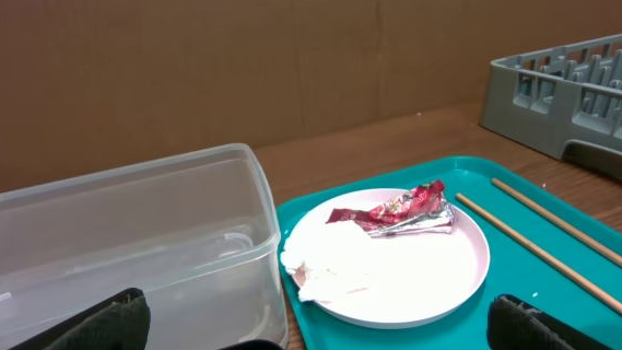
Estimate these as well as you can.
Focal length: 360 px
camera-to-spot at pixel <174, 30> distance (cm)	51.4
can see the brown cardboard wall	yes
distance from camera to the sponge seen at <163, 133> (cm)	can't see any sponge
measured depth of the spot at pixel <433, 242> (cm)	34.9
